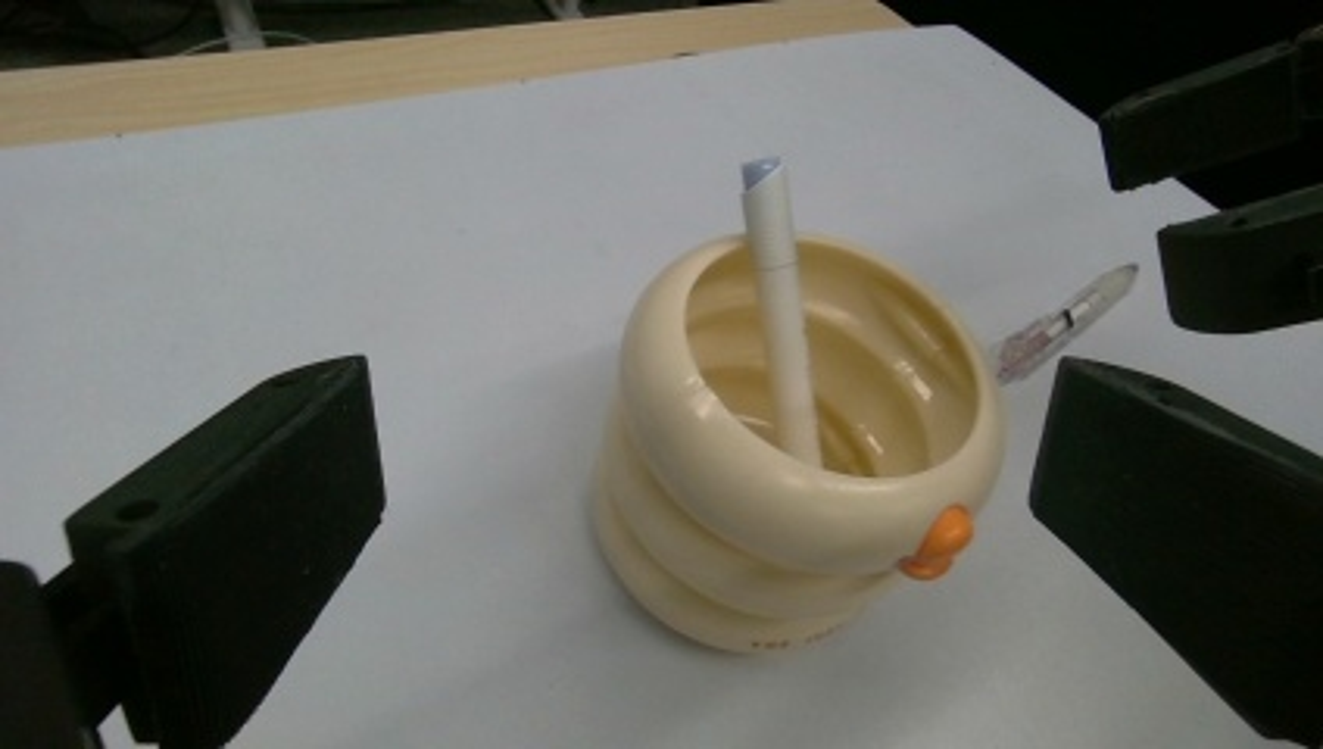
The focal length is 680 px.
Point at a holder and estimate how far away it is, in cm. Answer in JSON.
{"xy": [734, 516], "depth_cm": 15.3}
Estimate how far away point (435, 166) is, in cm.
33.3
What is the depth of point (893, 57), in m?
0.506
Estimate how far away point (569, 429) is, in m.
0.256
